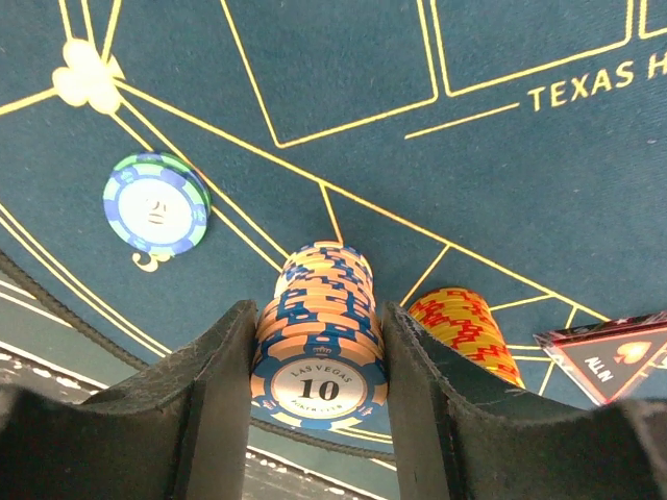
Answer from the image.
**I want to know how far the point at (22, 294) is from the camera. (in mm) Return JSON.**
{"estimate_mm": 209}

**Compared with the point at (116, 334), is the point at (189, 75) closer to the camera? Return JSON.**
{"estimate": true}

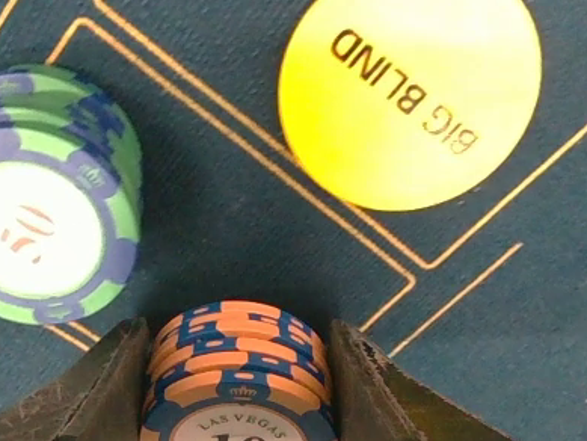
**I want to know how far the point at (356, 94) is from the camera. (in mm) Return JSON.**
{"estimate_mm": 125}

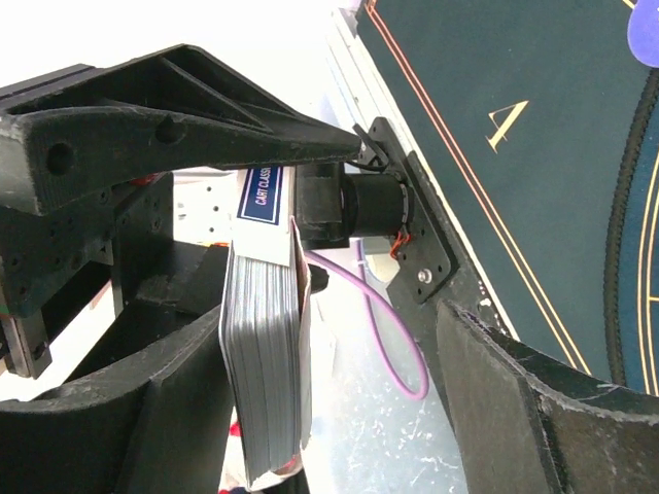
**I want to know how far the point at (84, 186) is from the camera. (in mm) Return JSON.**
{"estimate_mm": 114}

